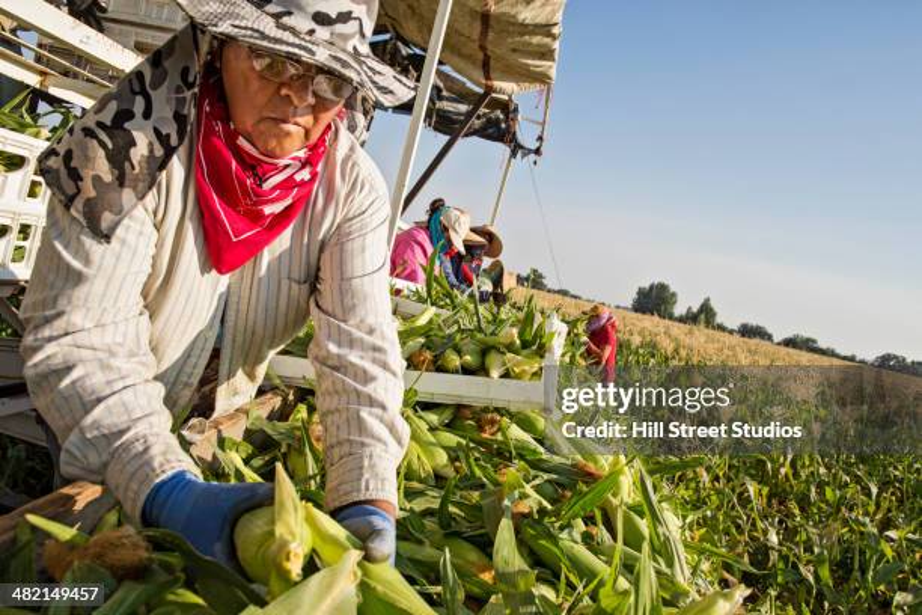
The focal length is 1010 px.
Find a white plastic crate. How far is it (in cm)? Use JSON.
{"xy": [460, 382], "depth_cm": 188.6}
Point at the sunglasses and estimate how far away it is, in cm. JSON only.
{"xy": [300, 74], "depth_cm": 141.9}
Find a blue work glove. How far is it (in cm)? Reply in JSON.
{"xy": [204, 511], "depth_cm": 115.4}
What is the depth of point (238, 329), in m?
1.649
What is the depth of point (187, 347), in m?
1.594
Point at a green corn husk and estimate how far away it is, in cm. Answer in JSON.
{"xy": [274, 540], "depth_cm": 107.4}
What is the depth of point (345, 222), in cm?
162.0
